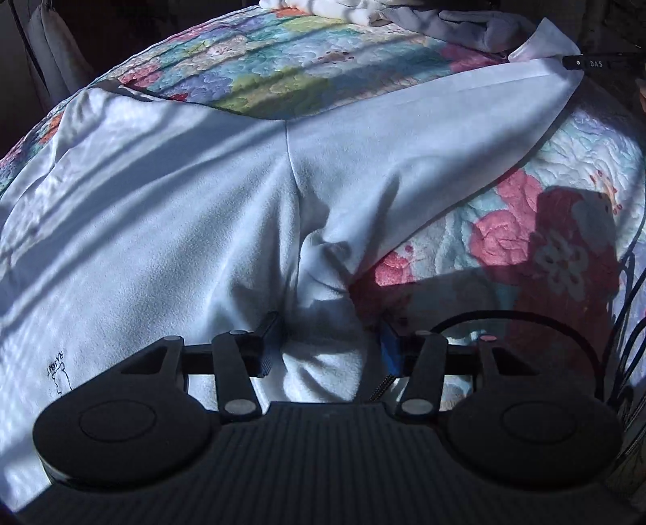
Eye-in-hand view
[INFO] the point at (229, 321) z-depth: 14.4 cm.
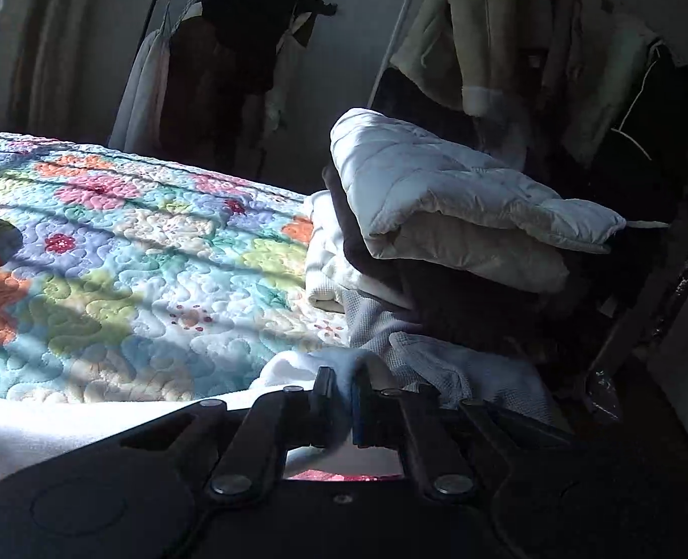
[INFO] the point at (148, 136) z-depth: 95.7 cm.
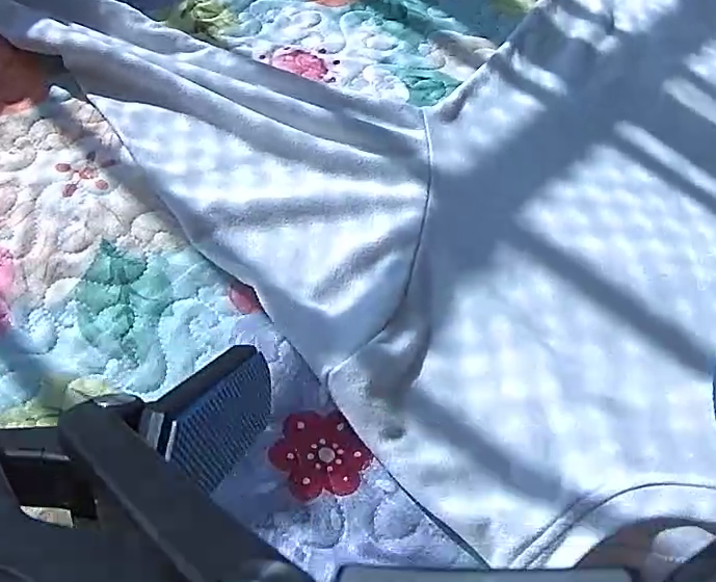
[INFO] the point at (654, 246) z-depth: 44.0 cm.
